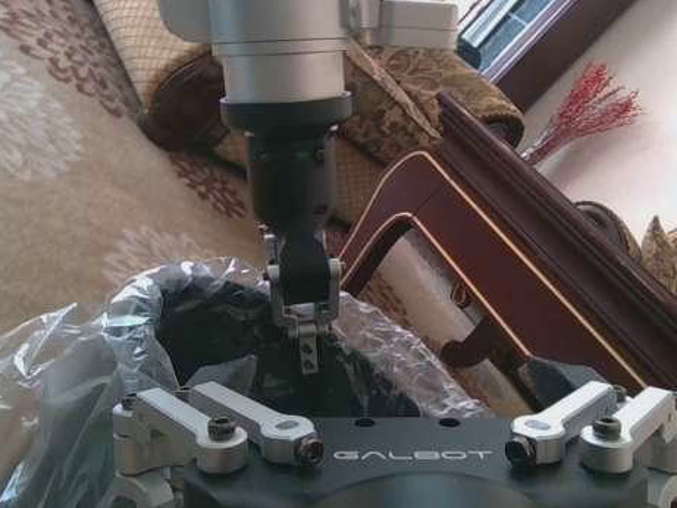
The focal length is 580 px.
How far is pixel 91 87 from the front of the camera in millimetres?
1265

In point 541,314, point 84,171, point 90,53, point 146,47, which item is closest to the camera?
point 541,314

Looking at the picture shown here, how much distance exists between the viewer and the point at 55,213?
0.833 meters

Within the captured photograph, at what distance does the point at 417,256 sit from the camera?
8.200 feet

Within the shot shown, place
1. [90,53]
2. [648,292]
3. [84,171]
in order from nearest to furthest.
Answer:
1. [648,292]
2. [84,171]
3. [90,53]

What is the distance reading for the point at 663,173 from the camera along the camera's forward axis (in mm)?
2765

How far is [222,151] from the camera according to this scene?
1.413 metres

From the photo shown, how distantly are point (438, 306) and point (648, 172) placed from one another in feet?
4.985

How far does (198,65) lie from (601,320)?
926 millimetres

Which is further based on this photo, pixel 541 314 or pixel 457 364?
pixel 457 364

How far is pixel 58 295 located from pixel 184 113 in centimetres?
65.9

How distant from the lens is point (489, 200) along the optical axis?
3.072ft

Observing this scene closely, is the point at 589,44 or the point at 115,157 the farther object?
the point at 589,44

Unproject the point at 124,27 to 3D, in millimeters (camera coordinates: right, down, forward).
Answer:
(-511, -543, 1376)

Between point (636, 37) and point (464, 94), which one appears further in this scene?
point (636, 37)

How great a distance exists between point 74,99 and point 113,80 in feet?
0.867

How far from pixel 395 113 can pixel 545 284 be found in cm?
77.4

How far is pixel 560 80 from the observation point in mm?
3221

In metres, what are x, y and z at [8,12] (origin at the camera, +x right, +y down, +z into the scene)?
(-0.705, -0.517, 1.236)

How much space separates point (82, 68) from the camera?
1.307m

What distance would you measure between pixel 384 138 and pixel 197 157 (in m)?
0.485

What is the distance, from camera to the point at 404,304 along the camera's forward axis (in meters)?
1.778

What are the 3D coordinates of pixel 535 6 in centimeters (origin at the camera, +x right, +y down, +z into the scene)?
(107.6, -135.5, 304.6)
